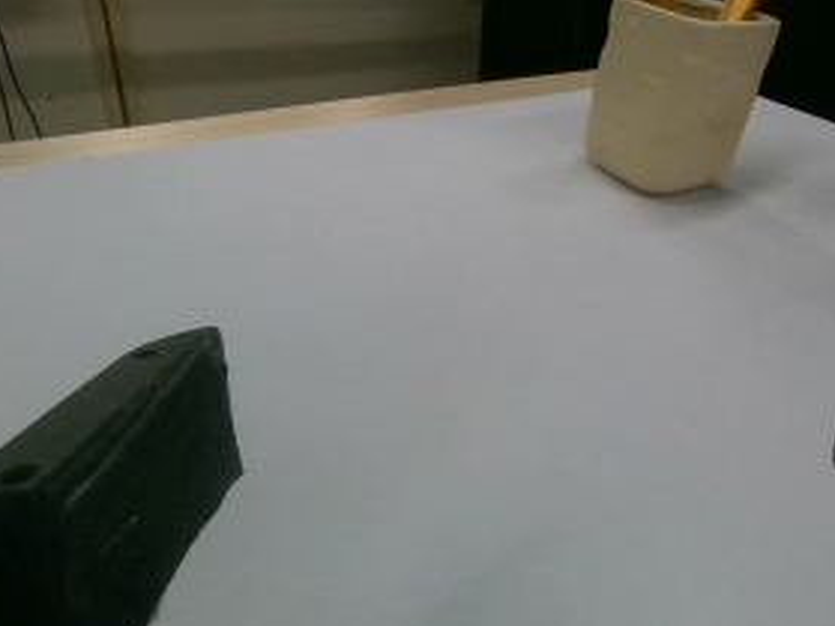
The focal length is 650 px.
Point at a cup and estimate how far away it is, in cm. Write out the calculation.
Position in the image: (677, 91)
Edge pixels: (597, 70), (746, 116)
Size in pixels = sqrt((746 - 597)**2 + (116 - 70)**2) = 156 px
Actual size ~ 9.7 cm
Distance from the camera = focal length * actual size / size in pixels = 650 * 9.7 / 156 = 40.4 cm
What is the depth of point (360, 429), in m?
0.23
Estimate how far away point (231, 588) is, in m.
0.17
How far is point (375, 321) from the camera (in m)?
0.28
